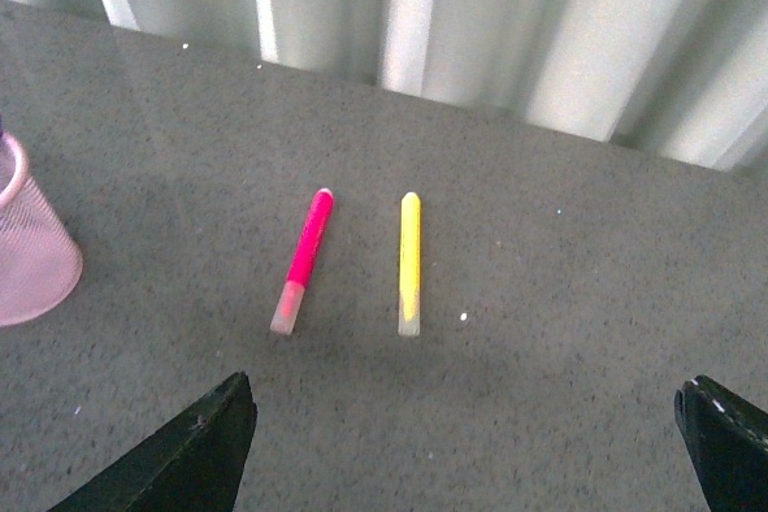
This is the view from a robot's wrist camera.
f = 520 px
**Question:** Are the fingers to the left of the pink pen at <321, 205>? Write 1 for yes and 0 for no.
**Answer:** 0

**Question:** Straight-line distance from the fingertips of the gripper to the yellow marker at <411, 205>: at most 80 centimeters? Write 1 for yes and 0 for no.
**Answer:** 1

